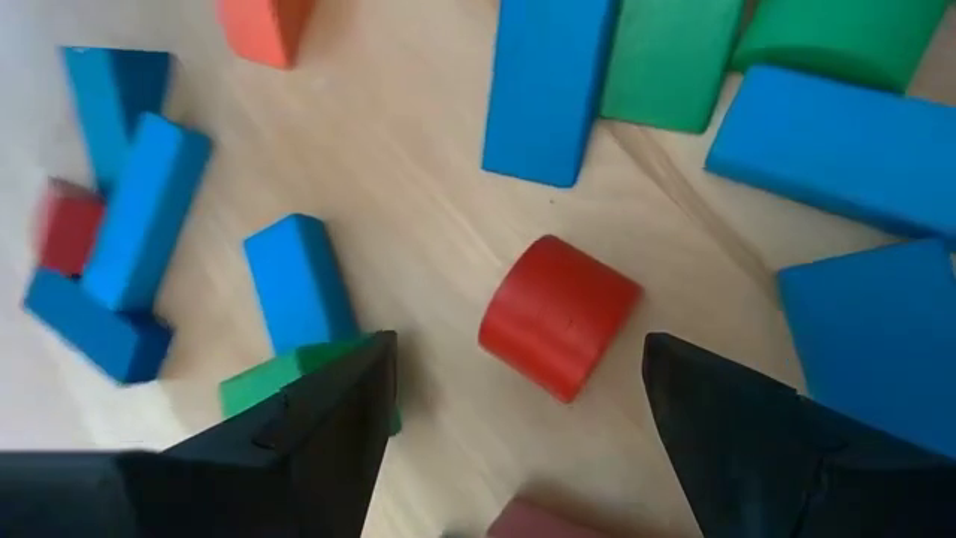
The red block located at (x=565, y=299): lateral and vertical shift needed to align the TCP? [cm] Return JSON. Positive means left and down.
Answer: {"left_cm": -1.0, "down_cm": -0.9}
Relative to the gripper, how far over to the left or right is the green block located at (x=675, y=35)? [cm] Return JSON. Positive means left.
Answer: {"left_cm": -3.8}
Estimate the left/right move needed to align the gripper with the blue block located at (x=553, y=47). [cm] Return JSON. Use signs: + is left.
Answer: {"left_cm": -0.9}
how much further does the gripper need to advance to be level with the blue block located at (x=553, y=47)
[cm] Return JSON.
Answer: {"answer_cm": 4.3}
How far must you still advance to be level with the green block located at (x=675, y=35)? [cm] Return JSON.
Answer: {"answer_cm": 3.7}
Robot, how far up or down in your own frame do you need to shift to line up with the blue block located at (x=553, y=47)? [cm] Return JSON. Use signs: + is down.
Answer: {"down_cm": -6.8}
